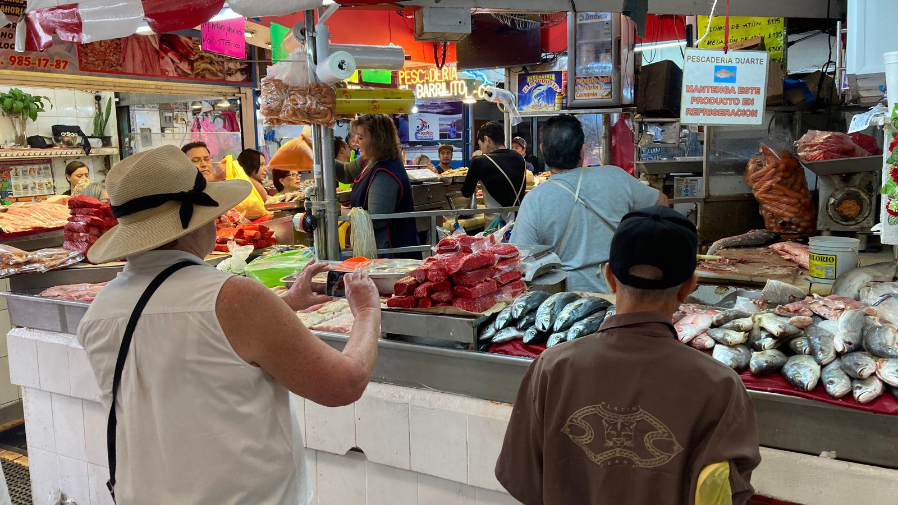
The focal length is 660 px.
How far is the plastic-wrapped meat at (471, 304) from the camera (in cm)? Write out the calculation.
Endpoints: (451, 305), (495, 299)
True size ≈ 18.8 cm
Apparent size = √((495 - 451)² + (305 - 299)²) = 44 px
Depth = focal length × true size / apparent size = 660 × 18.8 / 44 = 282.0 cm
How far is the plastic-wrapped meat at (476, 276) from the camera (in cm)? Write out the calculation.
Endpoints: (453, 281), (494, 273)
True size ≈ 18.4 cm
Apparent size = √((494 - 453)² + (281 - 273)²) = 42 px
Depth = focal length × true size / apparent size = 660 × 18.4 / 42 = 289.1 cm
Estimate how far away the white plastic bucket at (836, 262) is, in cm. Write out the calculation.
Endpoints: (809, 260), (859, 260)
True size ≈ 27.0 cm
Apparent size = 859 - 809 = 50 px
Depth = focal length × true size / apparent size = 660 × 27.0 / 50 = 356.4 cm
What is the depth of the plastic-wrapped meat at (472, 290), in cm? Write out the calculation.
Endpoints: (453, 294), (497, 286)
True size ≈ 19.0 cm
Apparent size = √((497 - 453)² + (294 - 286)²) = 45 px
Depth = focal length × true size / apparent size = 660 × 19.0 / 45 = 278.7 cm
